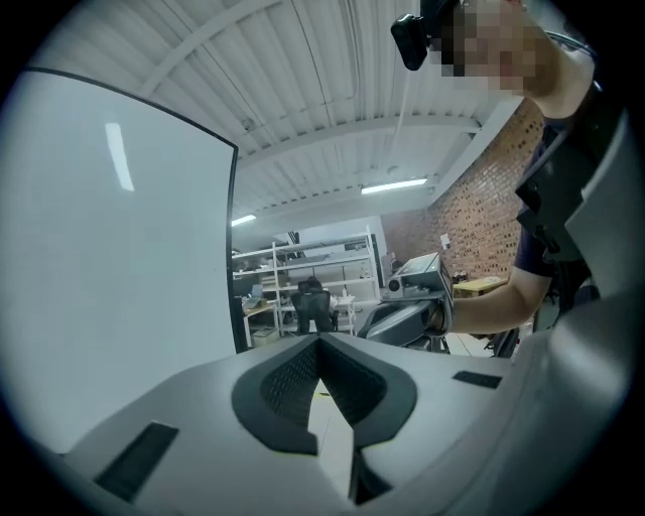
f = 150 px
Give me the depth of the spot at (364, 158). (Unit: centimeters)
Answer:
The camera is 220.0 cm from the spot at (364, 158).
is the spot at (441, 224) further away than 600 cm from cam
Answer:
No
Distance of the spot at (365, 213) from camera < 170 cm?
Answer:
No
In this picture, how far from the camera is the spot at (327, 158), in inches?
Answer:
Maybe 85.1 in.
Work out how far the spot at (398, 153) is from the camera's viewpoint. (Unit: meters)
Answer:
Approximately 2.063 m.
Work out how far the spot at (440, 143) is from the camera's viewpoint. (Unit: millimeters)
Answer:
That's 1730 mm.
